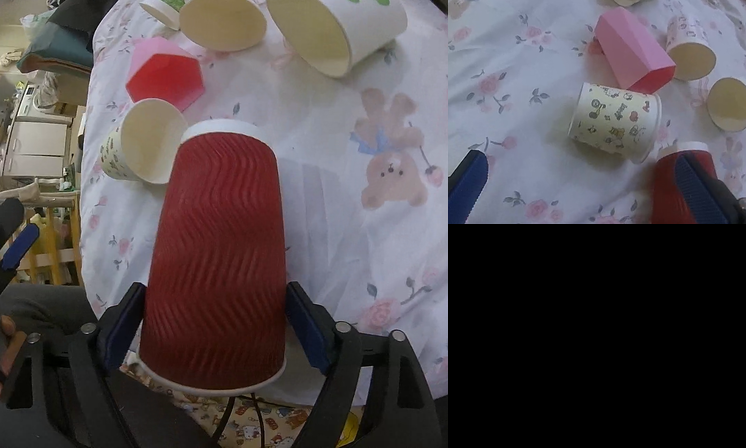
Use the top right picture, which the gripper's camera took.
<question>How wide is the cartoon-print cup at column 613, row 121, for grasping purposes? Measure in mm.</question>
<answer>I'd put it at 73 millimetres.</answer>
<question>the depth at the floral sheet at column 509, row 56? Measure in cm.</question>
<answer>It's about 24.9 centimetres away.</answer>
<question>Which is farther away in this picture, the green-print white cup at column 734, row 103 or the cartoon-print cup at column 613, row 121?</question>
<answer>The green-print white cup is farther.</answer>
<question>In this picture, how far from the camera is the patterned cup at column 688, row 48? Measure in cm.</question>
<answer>Depth: 25.6 centimetres.</answer>
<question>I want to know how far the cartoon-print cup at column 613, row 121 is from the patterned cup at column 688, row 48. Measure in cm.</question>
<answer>I'd say 13.9 centimetres.</answer>
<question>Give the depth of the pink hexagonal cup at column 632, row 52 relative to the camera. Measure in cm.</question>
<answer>I'd say 23.1 centimetres.</answer>
